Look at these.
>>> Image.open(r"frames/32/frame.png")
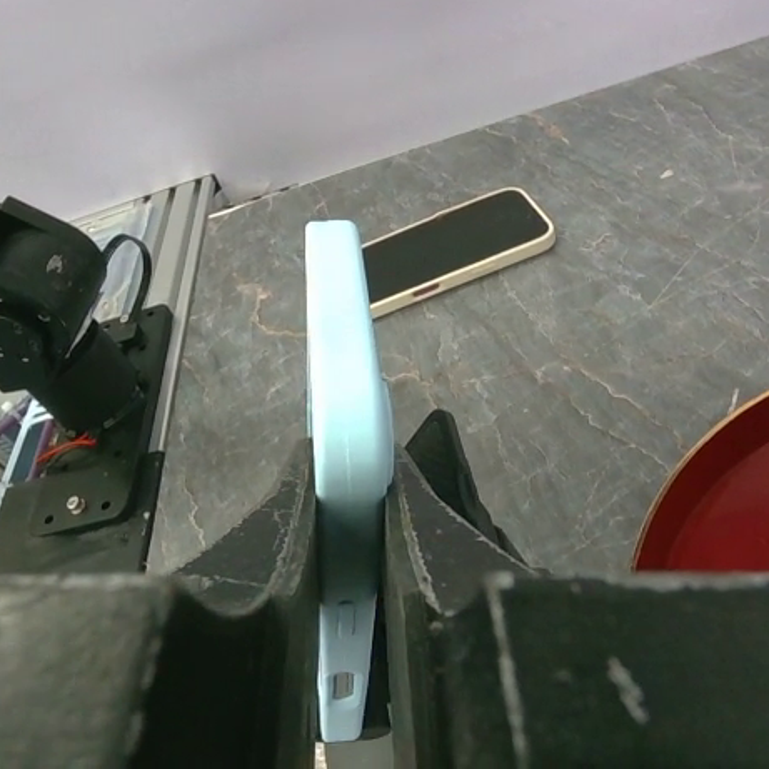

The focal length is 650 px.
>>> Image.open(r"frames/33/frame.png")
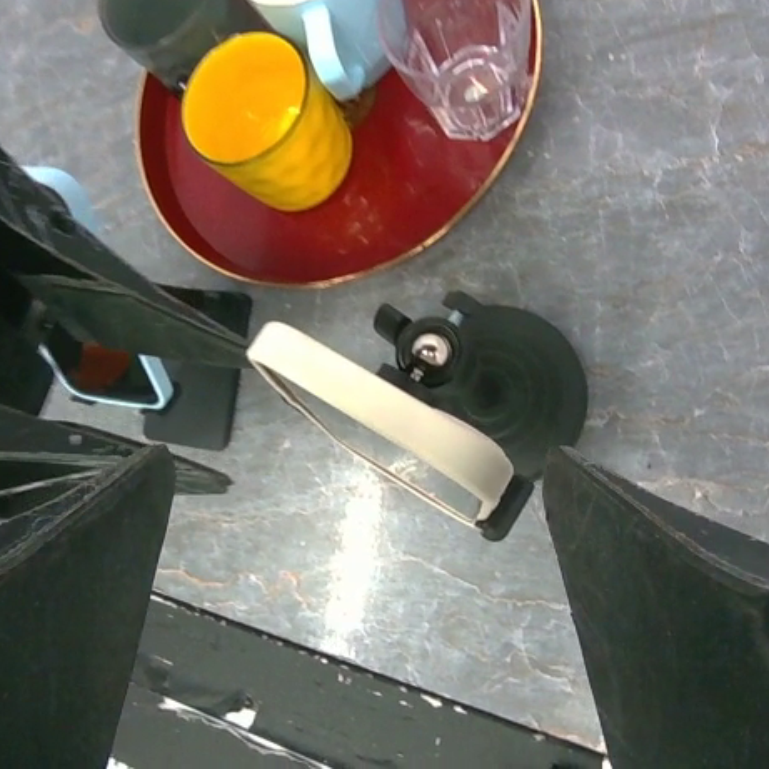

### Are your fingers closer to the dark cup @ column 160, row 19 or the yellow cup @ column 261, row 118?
the yellow cup

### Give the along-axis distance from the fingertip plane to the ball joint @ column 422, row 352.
~8.2 cm

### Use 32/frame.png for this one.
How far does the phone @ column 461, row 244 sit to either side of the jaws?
7.1 cm right

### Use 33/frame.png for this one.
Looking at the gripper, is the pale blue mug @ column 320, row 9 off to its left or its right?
left

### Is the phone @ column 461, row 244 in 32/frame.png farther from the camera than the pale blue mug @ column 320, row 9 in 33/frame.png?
yes

